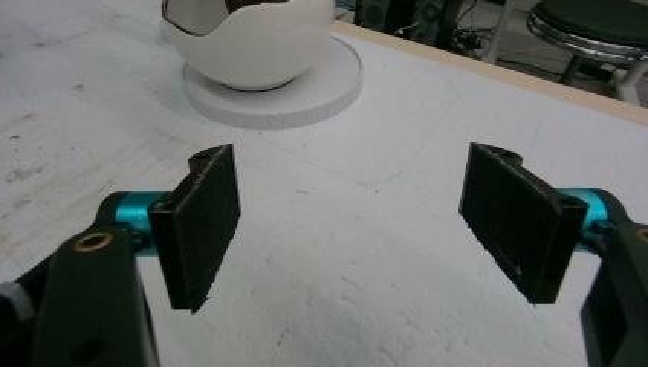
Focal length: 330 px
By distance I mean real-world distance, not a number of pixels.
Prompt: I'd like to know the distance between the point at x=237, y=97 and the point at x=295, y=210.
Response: About 0.120 m.

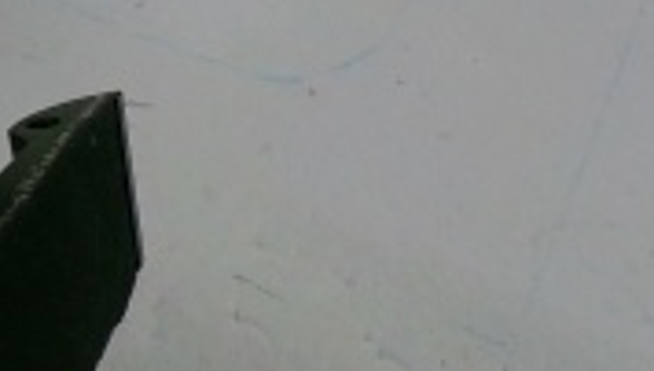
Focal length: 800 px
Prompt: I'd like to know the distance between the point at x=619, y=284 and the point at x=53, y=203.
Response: About 0.146 m.

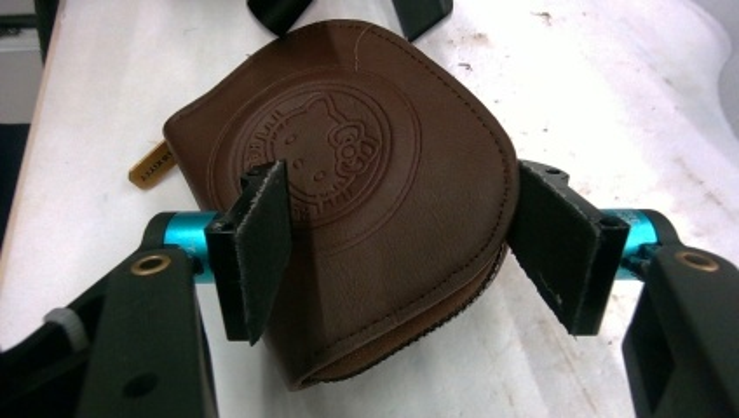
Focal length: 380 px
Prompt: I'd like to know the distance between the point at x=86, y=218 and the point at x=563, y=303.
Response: About 0.155 m.

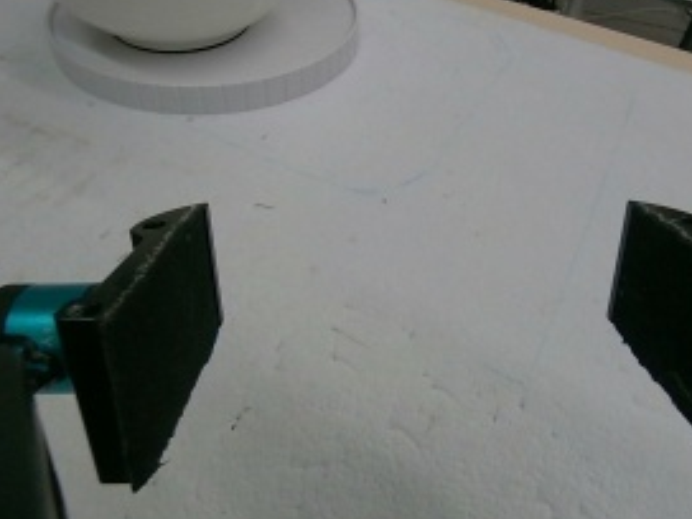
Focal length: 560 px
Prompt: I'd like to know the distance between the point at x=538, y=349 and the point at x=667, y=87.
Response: About 0.205 m.

